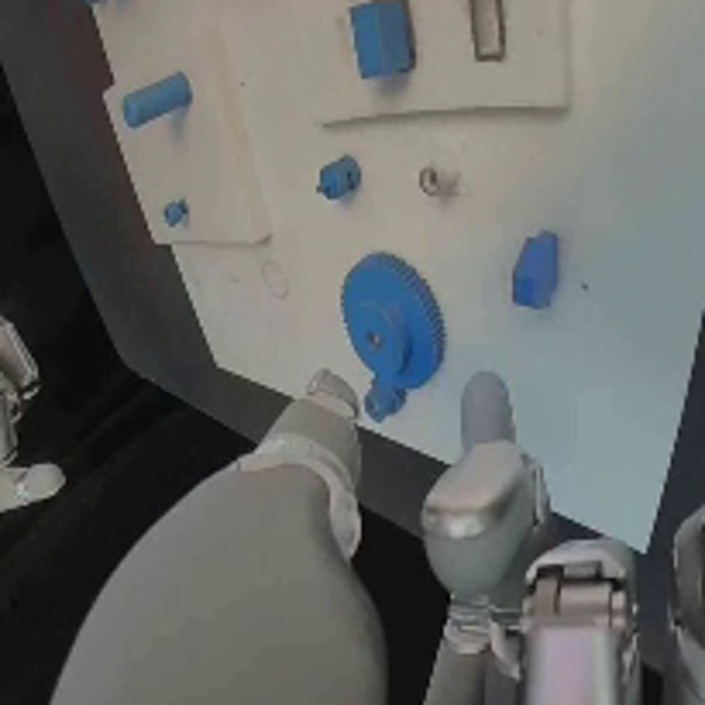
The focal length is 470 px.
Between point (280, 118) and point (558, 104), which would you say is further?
point (280, 118)

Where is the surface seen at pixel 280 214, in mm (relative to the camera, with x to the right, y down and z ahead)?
(-43, -66, 276)

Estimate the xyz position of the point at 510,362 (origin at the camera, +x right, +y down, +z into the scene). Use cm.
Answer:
(7.2, 0.2, 20.7)

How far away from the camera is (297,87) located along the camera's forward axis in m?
0.22

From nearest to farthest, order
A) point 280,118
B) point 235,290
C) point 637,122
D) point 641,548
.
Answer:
point 637,122 → point 641,548 → point 280,118 → point 235,290

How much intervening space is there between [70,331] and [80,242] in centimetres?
63.5

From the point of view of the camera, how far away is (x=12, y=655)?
2.281ft

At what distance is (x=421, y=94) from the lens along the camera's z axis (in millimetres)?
175

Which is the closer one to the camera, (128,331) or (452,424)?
(452,424)

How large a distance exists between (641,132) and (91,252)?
0.60 m

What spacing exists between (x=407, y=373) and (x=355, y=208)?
72 millimetres

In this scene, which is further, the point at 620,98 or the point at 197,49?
the point at 197,49

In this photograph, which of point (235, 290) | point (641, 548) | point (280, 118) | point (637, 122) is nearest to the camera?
point (637, 122)

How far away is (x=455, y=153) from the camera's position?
18.4cm

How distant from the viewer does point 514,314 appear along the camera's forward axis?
0.20 metres

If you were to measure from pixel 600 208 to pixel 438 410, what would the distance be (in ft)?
0.42

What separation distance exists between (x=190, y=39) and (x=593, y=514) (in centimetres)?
29.5

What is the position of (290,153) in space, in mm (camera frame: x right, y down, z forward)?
(-33, -86, 247)

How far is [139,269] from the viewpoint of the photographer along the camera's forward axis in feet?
1.52

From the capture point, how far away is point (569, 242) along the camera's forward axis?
0.543ft

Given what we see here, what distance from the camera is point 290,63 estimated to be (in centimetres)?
21.9

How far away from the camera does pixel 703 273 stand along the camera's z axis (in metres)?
0.13

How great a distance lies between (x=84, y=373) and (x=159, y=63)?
1042 mm
